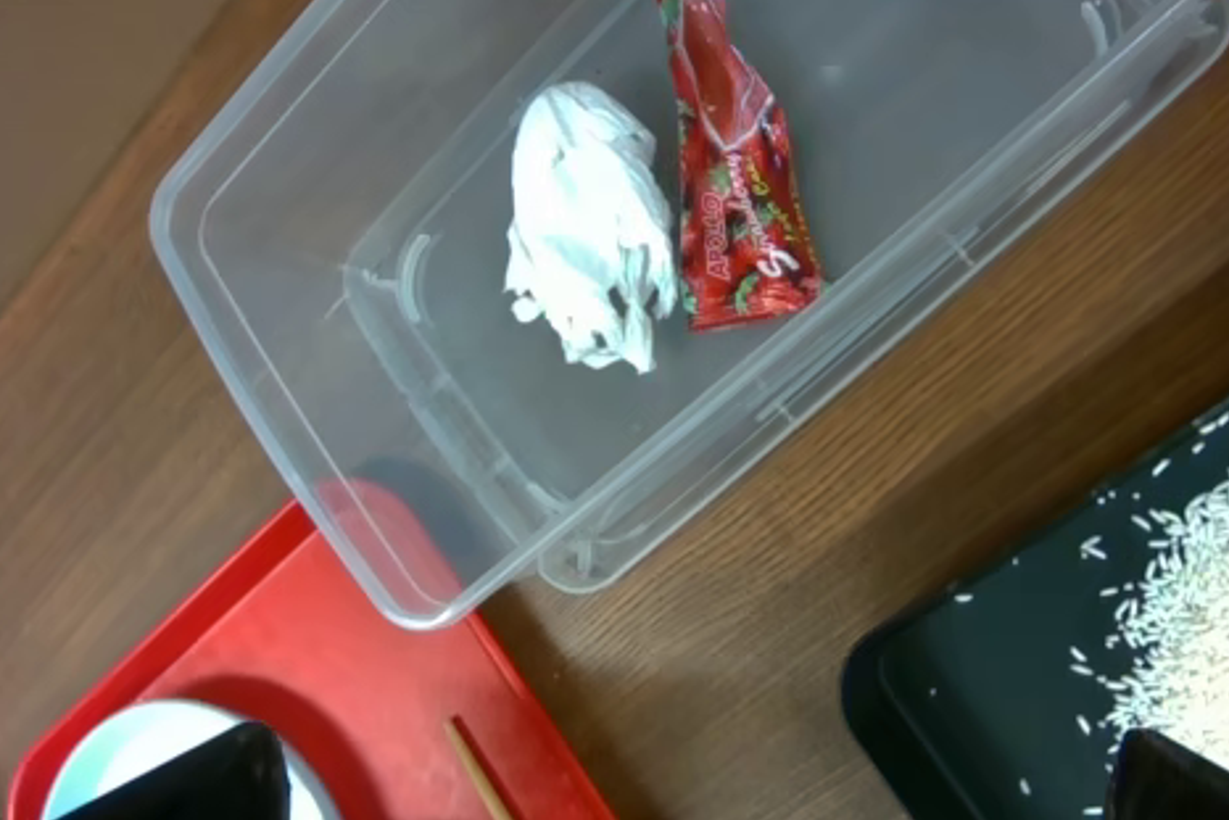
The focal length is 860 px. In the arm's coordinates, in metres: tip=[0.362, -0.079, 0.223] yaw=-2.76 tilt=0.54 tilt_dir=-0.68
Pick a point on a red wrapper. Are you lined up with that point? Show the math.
Red wrapper: at (747, 249)
Spot straight below the gripper: (874, 568)
Offset right in the image ≈ -0.041 m
Offset up in the image ≈ 0.113 m
Image right, in the arm's axes = (cos(yaw), sin(yaw)) = (cos(-2.76), sin(-2.76)) = (-0.928, -0.372)
Image up, in the arm's axes = (-sin(yaw), cos(yaw)) = (0.372, -0.928)
Move = offset right × image right + offset up × image up = -0.041 × (-0.928, -0.372) + 0.113 × (0.372, -0.928) = (0.080, -0.090) m
Goal = tip + move = (0.362, -0.079) + (0.080, -0.090) = (0.442, -0.169) m
Length of the move = √(0.080² + (-0.090)²) = 0.120 m
Lined up (within 0.02 m)? 0.120 ≥ 0.02, so no
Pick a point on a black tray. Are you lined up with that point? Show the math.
Black tray: at (963, 692)
Spot straight below the gripper: (874, 568)
Offset right in the image ≈ 0.031 m
Offset up in the image ≈ -0.043 m
Image right, in the arm's axes = (cos(yaw), sin(yaw)) = (cos(-2.76), sin(-2.76)) = (-0.928, -0.372)
Image up, in the arm's axes = (-sin(yaw), cos(yaw)) = (0.372, -0.928)
Move = offset right × image right + offset up × image up = 0.031 × (-0.928, -0.372) + (-0.043) × (0.372, -0.928) = (-0.045, 0.028) m
Goal = tip + move = (0.362, -0.079) + (-0.045, 0.028) = (0.317, -0.051) m
Length of the move = √((-0.045)² + 0.028²) = 0.053 m
Lined up (within 0.02 m)? 0.053 ≥ 0.02, so no
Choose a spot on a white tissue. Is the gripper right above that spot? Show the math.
White tissue: at (589, 222)
Spot straight below the gripper: (874, 568)
Offset right in the image ≈ -0.101 m
Offset up in the image ≈ 0.128 m
Image right, in the arm's axes = (cos(yaw), sin(yaw)) = (cos(-2.76), sin(-2.76)) = (-0.928, -0.372)
Image up, in the arm's axes = (-sin(yaw), cos(yaw)) = (0.372, -0.928)
Move = offset right × image right + offset up × image up = -0.101 × (-0.928, -0.372) + 0.128 × (0.372, -0.928) = (0.141, -0.081) m
Goal = tip + move = (0.362, -0.079) + (0.141, -0.081) = (0.503, -0.160) m
Length of the move = √(0.141² + (-0.081)²) = 0.163 m
Lined up (within 0.02 m)? 0.163 ≥ 0.02, so no
